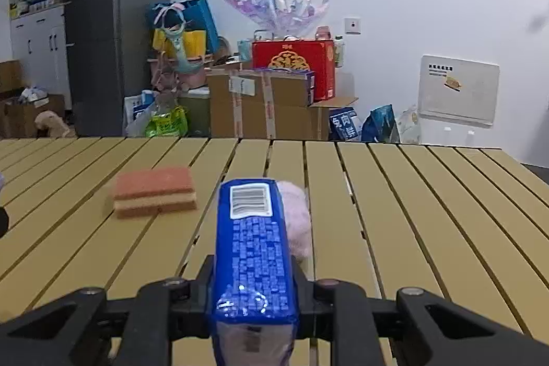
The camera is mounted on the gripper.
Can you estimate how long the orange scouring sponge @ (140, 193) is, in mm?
100 mm.

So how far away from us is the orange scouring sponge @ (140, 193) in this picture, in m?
0.449 m.

